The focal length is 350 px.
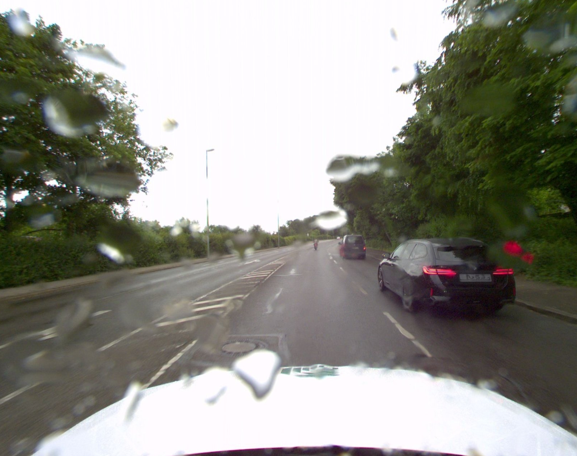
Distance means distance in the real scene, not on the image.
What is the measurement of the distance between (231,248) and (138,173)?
2324 centimetres

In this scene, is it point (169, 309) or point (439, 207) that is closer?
point (169, 309)

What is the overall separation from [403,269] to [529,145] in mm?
5371

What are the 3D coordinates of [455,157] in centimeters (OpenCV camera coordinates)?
(750, -308, 1537)

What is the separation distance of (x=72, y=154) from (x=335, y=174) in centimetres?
2655

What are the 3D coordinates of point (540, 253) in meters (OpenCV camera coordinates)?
(7.57, 0.76, 10.10)

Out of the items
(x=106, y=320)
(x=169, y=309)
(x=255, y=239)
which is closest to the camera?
(x=106, y=320)

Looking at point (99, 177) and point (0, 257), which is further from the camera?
point (99, 177)

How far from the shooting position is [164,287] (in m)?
12.4

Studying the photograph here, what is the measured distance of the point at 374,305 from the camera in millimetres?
7621

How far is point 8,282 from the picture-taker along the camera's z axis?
1384 cm

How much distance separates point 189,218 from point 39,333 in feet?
136

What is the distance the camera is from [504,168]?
9.64 metres

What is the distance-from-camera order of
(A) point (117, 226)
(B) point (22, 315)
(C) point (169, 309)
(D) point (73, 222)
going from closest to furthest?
1. (C) point (169, 309)
2. (B) point (22, 315)
3. (D) point (73, 222)
4. (A) point (117, 226)

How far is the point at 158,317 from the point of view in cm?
709

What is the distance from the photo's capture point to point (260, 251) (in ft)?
171

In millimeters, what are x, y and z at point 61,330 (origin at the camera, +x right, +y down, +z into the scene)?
(-4070, 1828, 6476)

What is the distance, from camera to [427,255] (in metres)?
6.02

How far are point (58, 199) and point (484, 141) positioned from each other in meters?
19.0

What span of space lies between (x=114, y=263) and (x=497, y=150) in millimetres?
19934

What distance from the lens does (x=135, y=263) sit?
22193 mm

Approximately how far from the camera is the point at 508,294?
5.82m

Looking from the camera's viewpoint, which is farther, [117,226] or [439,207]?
[117,226]
